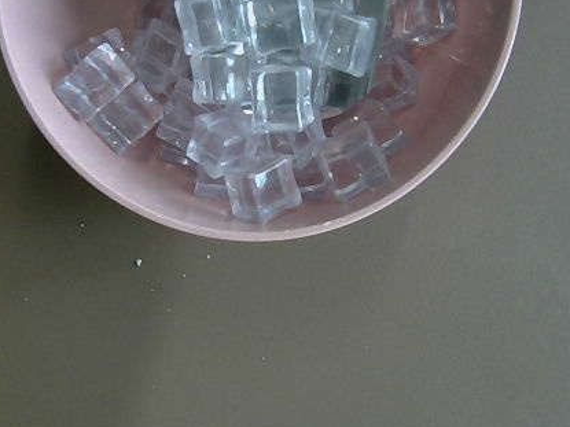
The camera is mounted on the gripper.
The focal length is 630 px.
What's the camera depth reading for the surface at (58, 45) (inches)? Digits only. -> 10.7
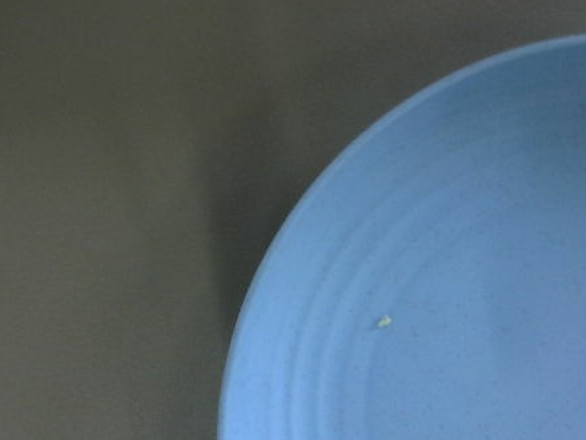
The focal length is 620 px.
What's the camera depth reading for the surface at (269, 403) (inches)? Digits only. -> 7.5
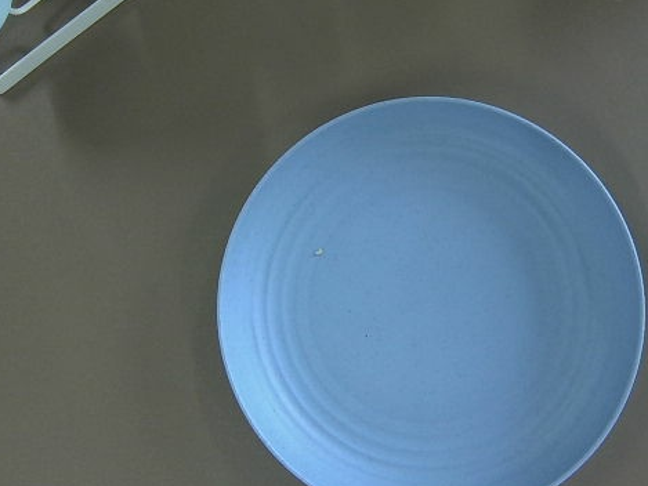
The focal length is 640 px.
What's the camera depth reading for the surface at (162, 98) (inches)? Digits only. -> 15.3
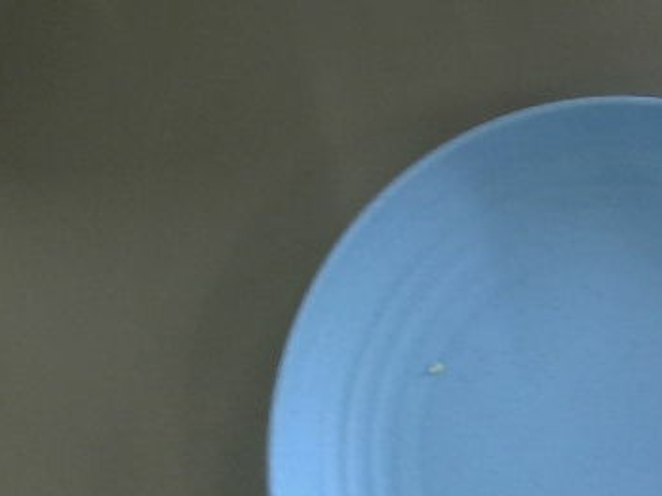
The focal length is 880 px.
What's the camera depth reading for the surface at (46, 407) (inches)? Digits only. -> 11.6
